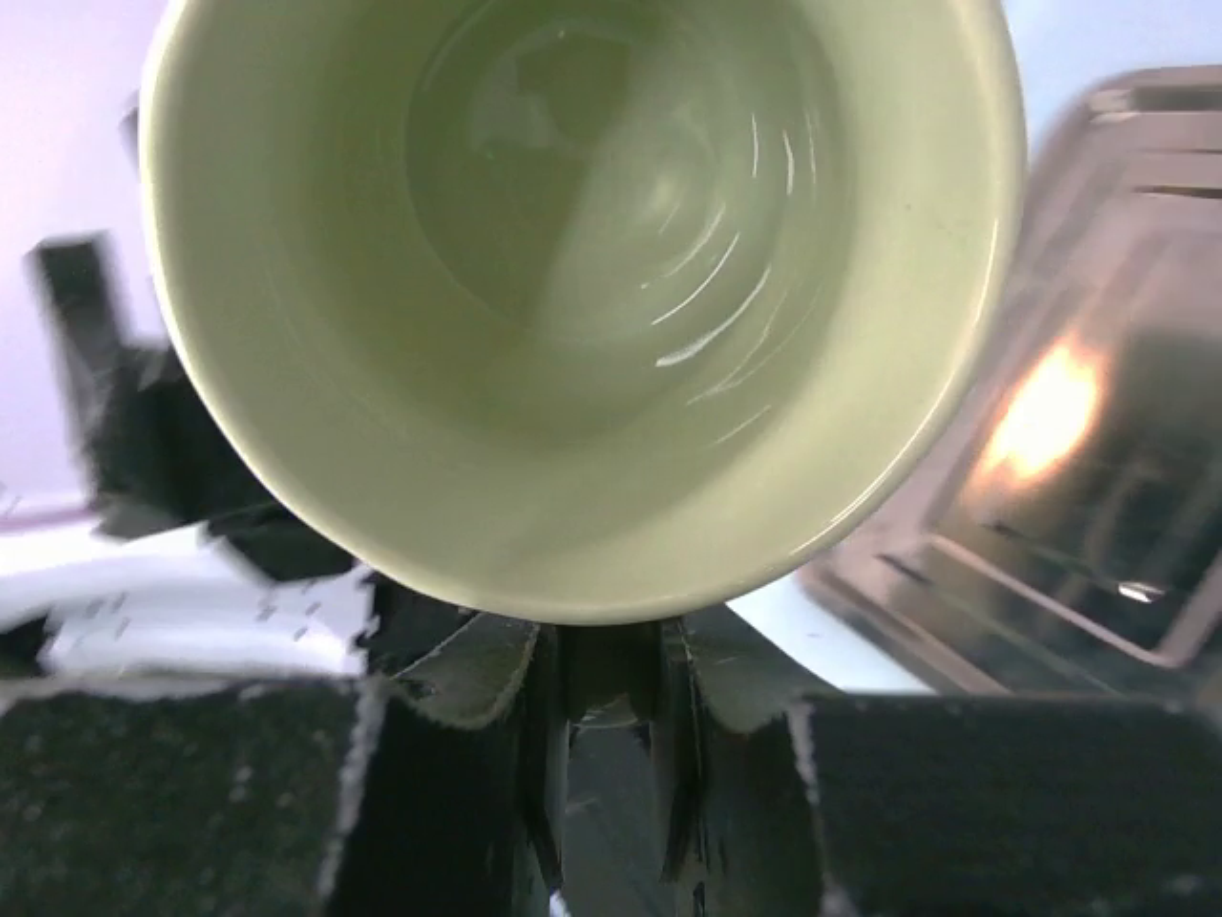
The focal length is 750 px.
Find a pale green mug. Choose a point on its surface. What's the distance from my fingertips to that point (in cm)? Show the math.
Where the fingertips would meet: pixel (613, 548), depth ≈ 14.9 cm
Pale green mug: pixel (579, 304), depth ≈ 14.7 cm
Forward = object depth − fingertip depth = 14.7 − 14.9 = -0.2 cm
Right of the fingertips ≈ -0.7 cm
Down from the fingertips ≈ -4.8 cm
Straight-line distance = √(forward² + right² + down²) = √((-0.2)² + (-0.7)² + (-4.8)²) = 4.9 cm
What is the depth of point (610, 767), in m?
0.507
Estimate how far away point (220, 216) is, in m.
0.088
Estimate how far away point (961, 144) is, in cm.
8.4
